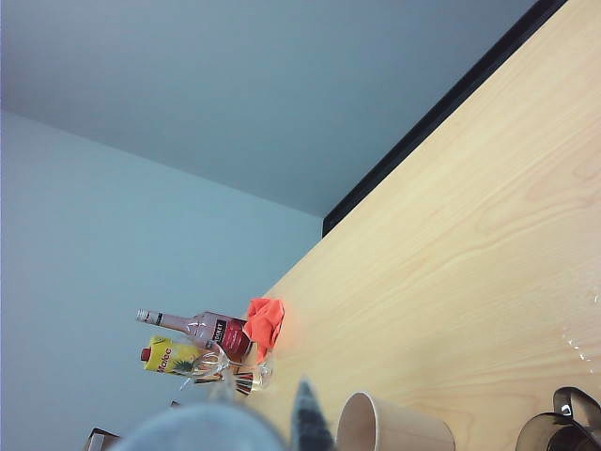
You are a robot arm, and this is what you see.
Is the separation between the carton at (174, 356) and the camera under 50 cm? No
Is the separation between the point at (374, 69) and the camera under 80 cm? No
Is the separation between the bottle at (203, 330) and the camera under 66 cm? No
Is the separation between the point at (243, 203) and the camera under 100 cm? No
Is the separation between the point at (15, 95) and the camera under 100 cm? No
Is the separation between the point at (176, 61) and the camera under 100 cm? No
